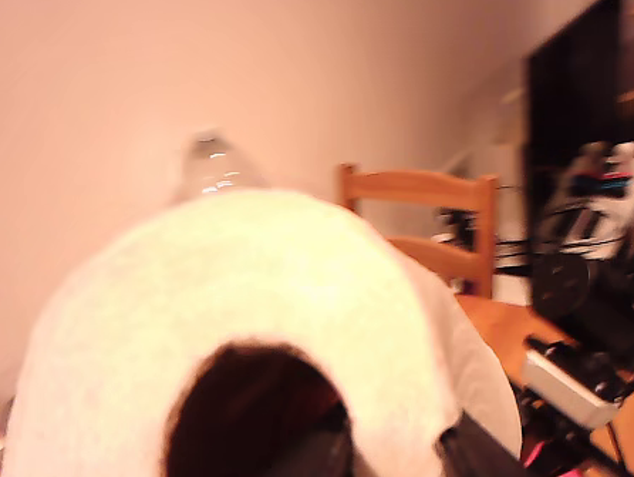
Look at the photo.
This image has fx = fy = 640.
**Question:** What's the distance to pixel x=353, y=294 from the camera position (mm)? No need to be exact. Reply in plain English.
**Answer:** 100 millimetres or so.

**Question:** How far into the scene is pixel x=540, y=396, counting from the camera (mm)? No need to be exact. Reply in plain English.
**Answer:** Somewhere near 514 millimetres.

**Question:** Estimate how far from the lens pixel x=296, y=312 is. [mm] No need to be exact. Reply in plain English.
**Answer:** The depth is 99 millimetres.

